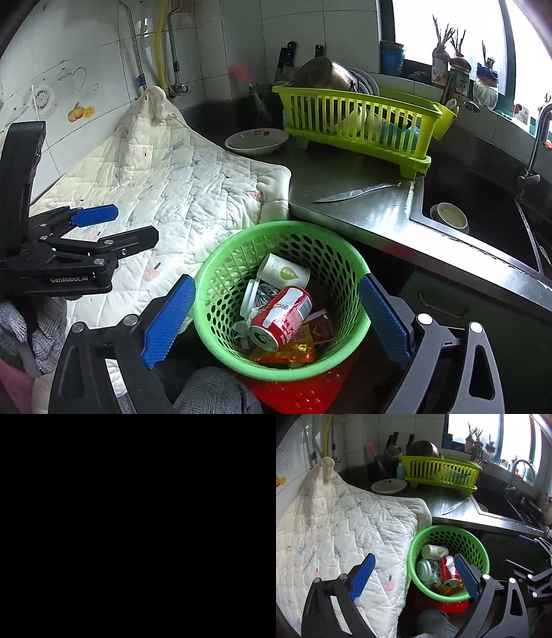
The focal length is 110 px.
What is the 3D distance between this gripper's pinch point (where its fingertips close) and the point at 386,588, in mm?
128

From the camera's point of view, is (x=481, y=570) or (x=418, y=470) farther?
(x=418, y=470)

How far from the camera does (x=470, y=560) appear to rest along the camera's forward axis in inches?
14.26

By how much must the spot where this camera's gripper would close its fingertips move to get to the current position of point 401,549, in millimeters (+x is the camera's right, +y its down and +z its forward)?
(-34, 27, 133)

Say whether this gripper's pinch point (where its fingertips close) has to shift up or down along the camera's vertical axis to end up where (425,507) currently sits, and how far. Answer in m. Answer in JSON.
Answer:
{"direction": "up", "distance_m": 0.097}

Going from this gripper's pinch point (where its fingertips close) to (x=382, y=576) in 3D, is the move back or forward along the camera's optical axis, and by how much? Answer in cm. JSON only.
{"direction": "forward", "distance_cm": 7.6}

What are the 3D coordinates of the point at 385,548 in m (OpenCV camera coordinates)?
(-0.076, 0.060, 0.260)

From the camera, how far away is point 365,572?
0.294 feet

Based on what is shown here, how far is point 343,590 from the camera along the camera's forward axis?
0.051m

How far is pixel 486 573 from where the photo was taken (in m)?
0.245

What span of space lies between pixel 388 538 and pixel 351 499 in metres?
0.288

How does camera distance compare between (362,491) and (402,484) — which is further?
(402,484)

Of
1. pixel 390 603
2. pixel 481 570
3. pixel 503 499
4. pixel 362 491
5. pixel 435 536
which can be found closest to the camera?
pixel 390 603

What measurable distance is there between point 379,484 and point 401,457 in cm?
19.0

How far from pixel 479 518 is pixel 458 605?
409 millimetres

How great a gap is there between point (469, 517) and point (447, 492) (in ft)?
0.684

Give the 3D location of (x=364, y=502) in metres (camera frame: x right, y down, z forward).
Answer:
(-0.212, -0.098, 0.407)

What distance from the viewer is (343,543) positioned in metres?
0.258

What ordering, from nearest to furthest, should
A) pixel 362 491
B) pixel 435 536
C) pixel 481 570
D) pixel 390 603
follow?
pixel 390 603
pixel 481 570
pixel 435 536
pixel 362 491

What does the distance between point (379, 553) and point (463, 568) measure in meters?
0.209

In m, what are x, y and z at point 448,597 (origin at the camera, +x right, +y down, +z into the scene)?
(0.081, 0.176, 0.208)

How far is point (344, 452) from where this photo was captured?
0.475 metres

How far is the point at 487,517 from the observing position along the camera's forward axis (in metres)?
0.402

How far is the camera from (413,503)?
15.52 inches

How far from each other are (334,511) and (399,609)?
436 millimetres

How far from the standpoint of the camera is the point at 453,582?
0.275 metres

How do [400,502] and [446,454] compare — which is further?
[446,454]
